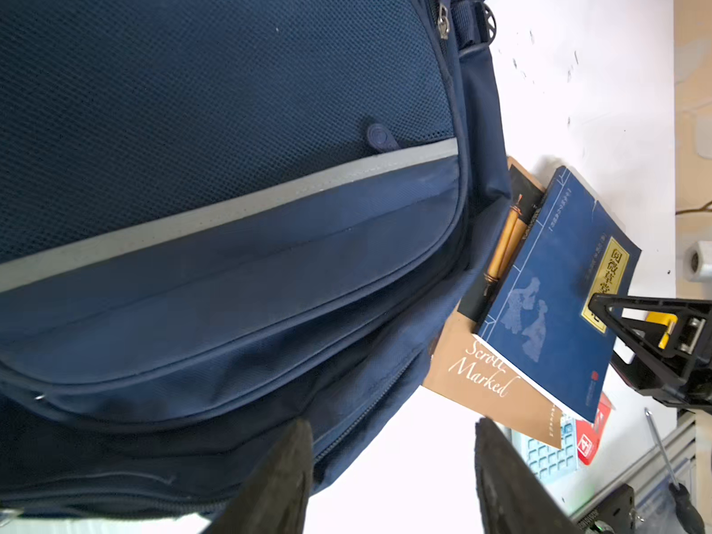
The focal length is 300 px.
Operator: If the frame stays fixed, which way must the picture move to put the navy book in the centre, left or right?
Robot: left
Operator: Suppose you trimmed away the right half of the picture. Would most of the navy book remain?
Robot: no
